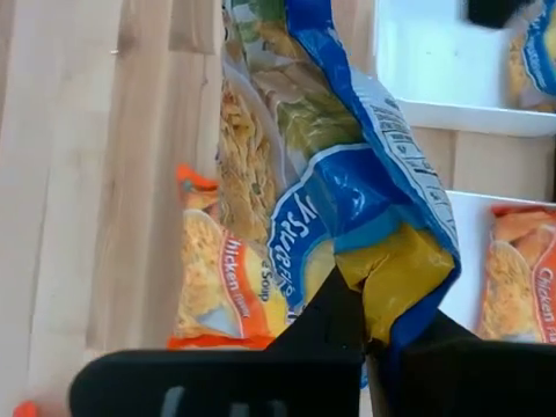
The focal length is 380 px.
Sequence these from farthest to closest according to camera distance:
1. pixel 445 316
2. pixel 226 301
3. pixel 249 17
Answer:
pixel 226 301 → pixel 249 17 → pixel 445 316

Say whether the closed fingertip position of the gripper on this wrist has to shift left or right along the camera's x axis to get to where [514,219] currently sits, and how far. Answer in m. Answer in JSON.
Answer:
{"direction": "right", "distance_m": 0.165}

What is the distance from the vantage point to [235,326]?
0.980 ft

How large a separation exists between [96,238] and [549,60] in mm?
396

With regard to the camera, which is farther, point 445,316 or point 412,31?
point 412,31

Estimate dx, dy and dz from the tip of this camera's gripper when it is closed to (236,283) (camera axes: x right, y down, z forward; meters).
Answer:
(-0.053, 0.038, 0.186)

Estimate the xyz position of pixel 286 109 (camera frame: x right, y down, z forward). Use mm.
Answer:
(2, -23, 86)

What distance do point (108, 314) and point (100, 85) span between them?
199mm

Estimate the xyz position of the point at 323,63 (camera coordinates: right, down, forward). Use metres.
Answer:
(0.010, -0.032, 0.083)

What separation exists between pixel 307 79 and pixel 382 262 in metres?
0.044

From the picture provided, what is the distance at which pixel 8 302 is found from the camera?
33.7 centimetres

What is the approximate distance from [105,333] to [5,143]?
18.3 cm

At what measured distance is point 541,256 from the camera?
0.260 meters

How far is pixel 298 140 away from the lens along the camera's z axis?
0.085m

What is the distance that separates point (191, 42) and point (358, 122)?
307 mm

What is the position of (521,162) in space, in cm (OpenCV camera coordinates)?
(22.6, -4.3, 32.4)

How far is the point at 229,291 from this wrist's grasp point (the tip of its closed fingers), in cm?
20.1

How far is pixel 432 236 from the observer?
0.070m

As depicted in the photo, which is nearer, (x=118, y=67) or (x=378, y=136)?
(x=378, y=136)

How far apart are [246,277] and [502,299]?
209 mm

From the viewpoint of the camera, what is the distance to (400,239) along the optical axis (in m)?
0.073

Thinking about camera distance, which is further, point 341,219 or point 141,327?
point 141,327

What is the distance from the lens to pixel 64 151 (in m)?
0.342

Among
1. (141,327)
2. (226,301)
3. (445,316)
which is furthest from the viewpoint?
(141,327)

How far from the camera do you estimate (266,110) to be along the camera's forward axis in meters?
0.093

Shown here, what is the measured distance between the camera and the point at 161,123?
0.340 m

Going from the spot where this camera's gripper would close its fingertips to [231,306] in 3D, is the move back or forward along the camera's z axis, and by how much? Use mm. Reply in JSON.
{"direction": "forward", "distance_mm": 189}
